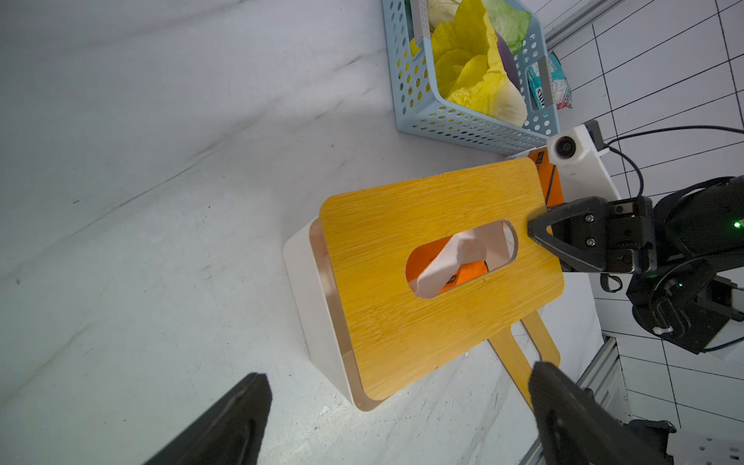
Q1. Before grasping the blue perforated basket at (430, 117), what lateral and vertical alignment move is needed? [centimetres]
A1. right 5.4 / up 6.4

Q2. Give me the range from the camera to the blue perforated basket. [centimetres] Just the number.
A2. 30.8

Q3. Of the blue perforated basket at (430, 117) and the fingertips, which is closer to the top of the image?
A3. the blue perforated basket at (430, 117)

